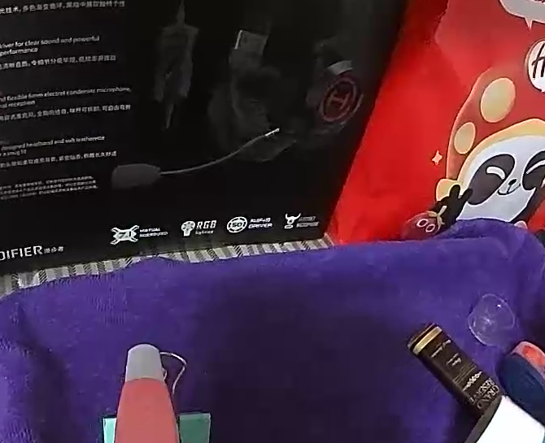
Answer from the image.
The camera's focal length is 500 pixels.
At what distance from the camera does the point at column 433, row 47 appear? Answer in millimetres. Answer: 231 millimetres
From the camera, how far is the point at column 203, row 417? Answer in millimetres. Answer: 177 millimetres
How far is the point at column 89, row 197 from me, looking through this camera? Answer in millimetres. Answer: 225 millimetres
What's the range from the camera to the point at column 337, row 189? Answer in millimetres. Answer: 293 millimetres
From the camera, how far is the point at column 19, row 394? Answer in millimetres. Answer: 152 millimetres
